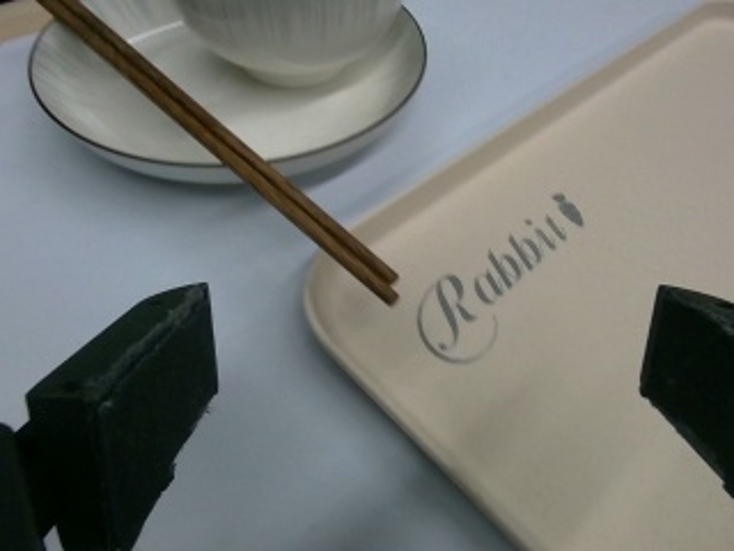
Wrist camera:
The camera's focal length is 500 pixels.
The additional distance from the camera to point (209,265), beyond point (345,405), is 3 centimeters.
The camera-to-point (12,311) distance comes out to 18 centimeters.
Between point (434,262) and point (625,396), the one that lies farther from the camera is point (434,262).
